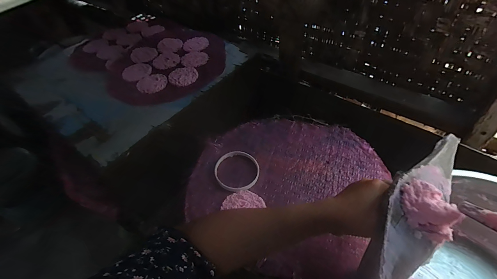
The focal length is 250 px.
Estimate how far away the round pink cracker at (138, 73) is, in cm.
71.5
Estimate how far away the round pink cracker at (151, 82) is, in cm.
67.4
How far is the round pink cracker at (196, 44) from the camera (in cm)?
78.8
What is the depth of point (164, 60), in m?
0.733
